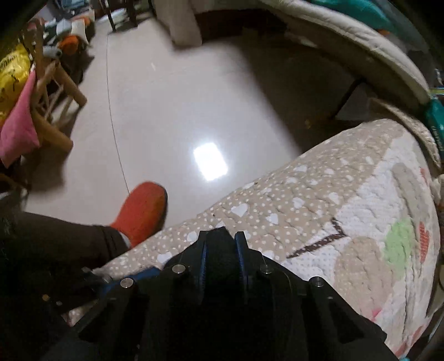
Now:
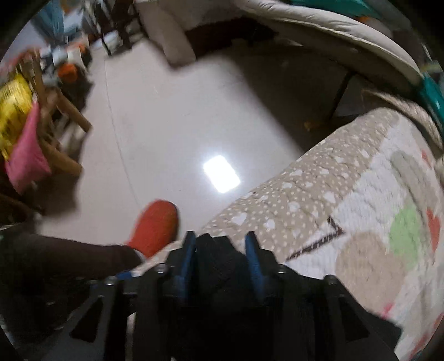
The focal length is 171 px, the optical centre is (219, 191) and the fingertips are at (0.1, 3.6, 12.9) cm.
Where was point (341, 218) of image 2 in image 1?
[343, 220]
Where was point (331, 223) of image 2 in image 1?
[334, 224]
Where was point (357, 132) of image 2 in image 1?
[362, 138]
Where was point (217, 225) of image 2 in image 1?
[215, 214]
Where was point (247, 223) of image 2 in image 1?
[248, 215]
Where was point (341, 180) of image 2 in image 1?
[346, 182]
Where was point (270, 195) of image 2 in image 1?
[273, 188]
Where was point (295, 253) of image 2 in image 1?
[297, 251]
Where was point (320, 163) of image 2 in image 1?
[326, 162]
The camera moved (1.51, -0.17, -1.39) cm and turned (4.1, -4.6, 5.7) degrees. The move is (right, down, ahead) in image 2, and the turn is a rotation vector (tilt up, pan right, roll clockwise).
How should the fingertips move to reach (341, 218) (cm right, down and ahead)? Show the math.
Match in image 1: (343, 220)
Lens distortion: too large to triangulate
Depth by eye ≈ 13.4 cm
Right of the camera ≈ 11.8 cm
Down from the camera ≈ 2.6 cm
Offset = (right, down, depth) - fingertips = (11.8, 2.6, 13.4) - (0.1, 3.6, 12.9) = (11.7, -1.0, 0.5) cm
Would the fingertips close on that exact spot? no
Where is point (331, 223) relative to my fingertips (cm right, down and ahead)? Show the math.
Match in image 1: (334, 224)
Lens distortion: too large to triangulate
Depth by eye ≈ 13.5 cm
Right of the camera ≈ 10.7 cm
Down from the camera ≈ 3.1 cm
Offset = (right, down, depth) - fingertips = (10.7, 3.1, 13.5) - (0.1, 3.6, 12.9) = (10.6, -0.5, 0.6) cm
Would the fingertips close on that exact spot? no
